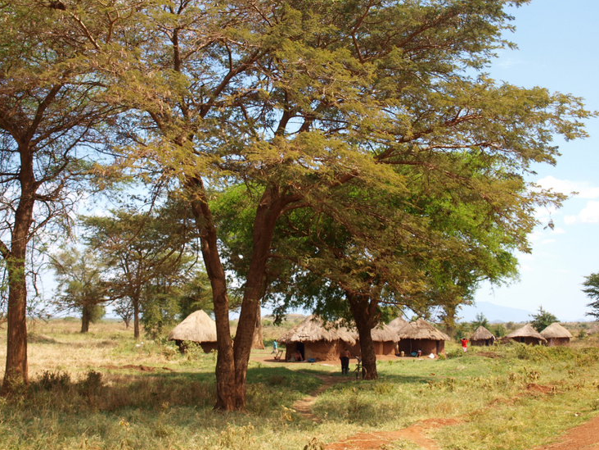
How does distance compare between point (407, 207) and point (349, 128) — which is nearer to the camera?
point (349, 128)

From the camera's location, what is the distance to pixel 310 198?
978 cm

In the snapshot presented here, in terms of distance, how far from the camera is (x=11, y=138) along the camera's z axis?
1212 cm

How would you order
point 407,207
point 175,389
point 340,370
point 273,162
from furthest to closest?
point 340,370 > point 407,207 > point 175,389 > point 273,162

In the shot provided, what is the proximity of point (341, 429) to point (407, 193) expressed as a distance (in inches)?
198

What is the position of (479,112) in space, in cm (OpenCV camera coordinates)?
(355, -222, 989)

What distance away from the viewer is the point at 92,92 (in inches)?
484

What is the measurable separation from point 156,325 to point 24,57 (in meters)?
28.1

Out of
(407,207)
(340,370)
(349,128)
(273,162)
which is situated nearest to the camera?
(273,162)

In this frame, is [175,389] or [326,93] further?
[175,389]

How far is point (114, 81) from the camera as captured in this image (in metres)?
9.07

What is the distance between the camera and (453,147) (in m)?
10.4

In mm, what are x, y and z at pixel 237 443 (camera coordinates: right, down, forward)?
(-990, 3492, 8099)

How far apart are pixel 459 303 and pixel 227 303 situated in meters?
5.45

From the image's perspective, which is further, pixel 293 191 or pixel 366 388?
pixel 366 388

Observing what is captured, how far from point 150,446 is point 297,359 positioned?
20.9 m

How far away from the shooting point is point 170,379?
16.7 metres

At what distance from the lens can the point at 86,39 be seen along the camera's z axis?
10.0 metres

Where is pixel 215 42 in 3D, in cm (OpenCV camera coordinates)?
(-198, -431, 1166)

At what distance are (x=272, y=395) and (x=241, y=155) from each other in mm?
7232

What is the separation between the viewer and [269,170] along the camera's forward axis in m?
9.26

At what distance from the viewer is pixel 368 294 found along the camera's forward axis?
437 inches

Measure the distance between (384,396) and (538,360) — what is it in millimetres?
12026
